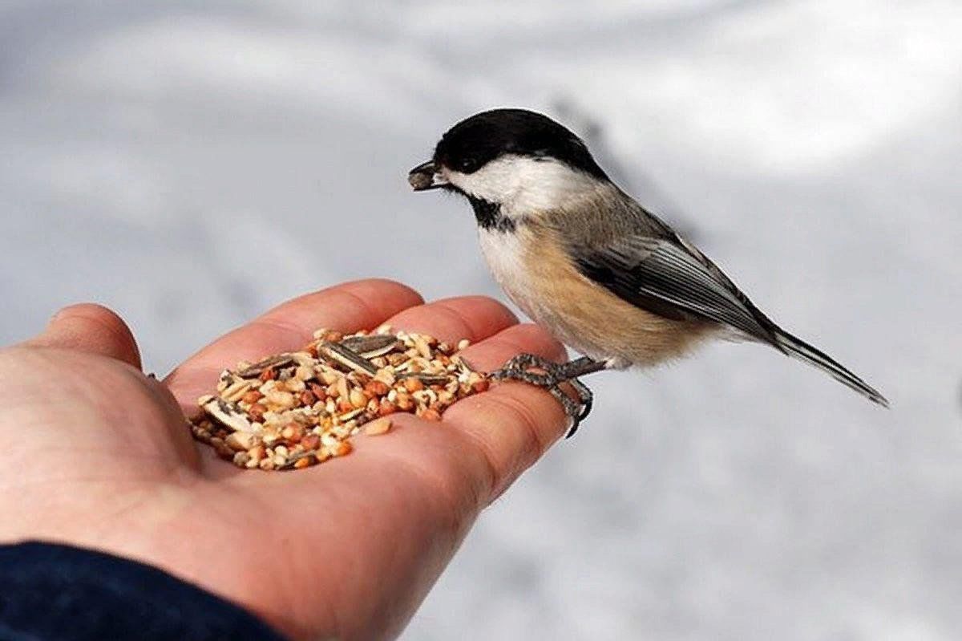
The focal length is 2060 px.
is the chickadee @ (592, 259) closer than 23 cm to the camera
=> no
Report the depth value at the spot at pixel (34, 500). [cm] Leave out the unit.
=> 37
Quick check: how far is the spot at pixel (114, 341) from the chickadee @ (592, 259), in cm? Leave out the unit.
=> 11
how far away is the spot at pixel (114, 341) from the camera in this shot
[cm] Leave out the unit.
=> 44
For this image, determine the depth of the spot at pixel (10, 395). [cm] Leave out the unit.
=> 39
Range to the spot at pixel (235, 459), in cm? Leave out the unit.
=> 42
